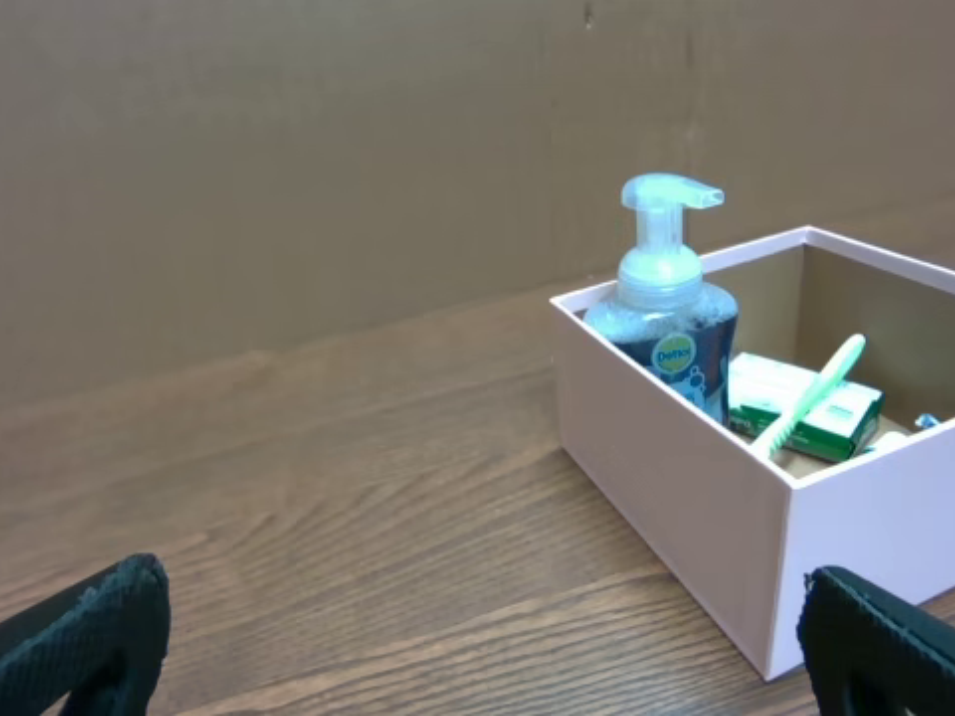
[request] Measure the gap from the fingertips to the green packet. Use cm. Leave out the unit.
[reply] 32.1
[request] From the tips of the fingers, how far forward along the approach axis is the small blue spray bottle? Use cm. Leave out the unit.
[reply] 23.1
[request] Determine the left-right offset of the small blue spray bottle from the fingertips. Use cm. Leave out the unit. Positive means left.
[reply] -8.9
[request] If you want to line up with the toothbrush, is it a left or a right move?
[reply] right
